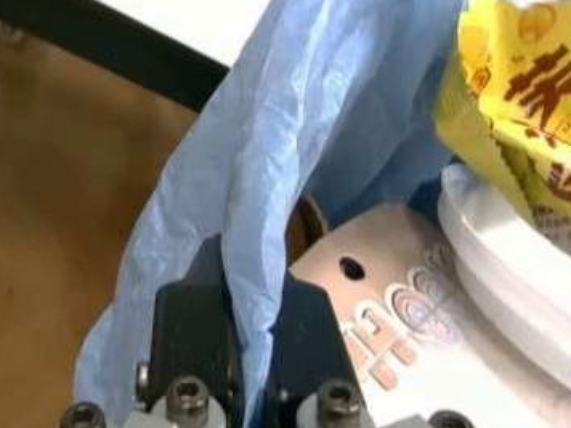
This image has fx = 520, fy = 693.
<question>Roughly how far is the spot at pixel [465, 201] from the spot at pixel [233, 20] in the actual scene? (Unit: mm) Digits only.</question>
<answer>187</answer>
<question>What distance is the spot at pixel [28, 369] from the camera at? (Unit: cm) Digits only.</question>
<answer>90.0</answer>
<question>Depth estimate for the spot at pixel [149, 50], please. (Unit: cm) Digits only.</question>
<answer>30.6</answer>
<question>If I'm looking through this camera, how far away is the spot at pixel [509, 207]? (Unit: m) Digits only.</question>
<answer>0.157</answer>
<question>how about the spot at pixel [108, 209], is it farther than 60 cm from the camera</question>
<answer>yes</answer>
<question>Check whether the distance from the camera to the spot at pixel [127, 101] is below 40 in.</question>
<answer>no</answer>
